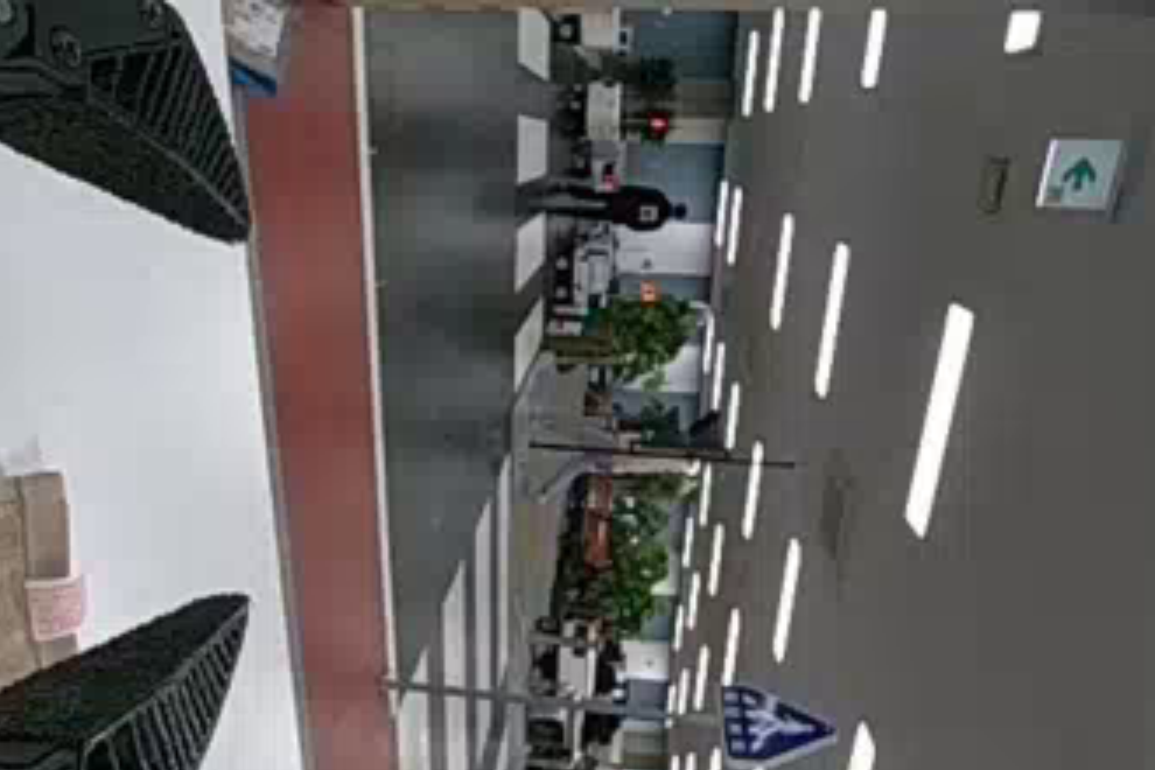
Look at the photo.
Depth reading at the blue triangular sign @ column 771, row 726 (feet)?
10.5 ft
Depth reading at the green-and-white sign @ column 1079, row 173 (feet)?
8.4 ft
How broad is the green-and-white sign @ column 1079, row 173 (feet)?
0.8 ft
